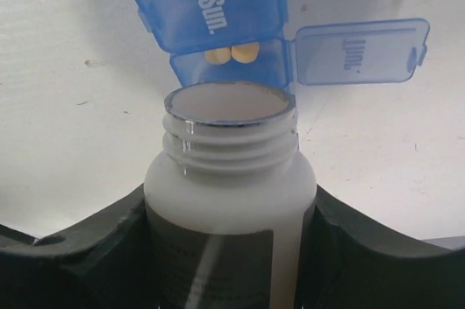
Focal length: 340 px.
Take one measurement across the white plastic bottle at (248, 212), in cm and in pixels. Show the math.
Actual size ~ 4.7 cm
Endpoints: (146, 212), (314, 212)
Size in pixels = 314 - 146 = 168 px
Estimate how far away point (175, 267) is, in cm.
9.3
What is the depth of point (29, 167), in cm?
22.0
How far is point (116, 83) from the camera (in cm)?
15.4
